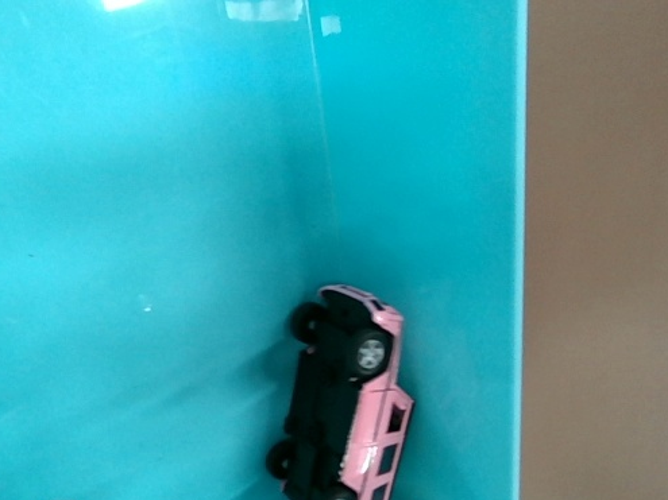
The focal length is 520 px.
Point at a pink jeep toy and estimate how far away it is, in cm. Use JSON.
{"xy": [370, 429], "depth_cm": 25.1}
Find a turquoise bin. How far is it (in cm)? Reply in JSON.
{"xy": [77, 268], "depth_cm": 21.0}
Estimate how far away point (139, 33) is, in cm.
19.9
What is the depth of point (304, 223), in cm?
26.1
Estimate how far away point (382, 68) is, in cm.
21.2
